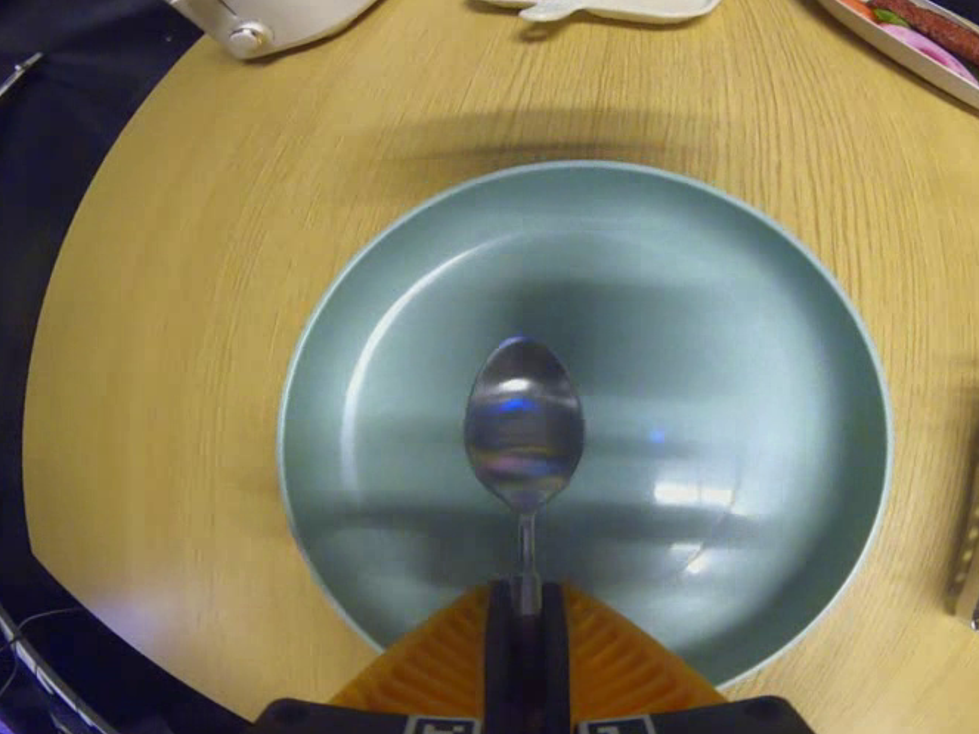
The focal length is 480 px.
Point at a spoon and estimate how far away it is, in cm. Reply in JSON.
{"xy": [526, 403], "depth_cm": 14.1}
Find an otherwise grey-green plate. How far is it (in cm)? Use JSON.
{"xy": [591, 256], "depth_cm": 16.7}
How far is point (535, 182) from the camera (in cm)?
15.3
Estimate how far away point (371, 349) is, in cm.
17.5
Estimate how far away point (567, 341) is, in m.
0.169
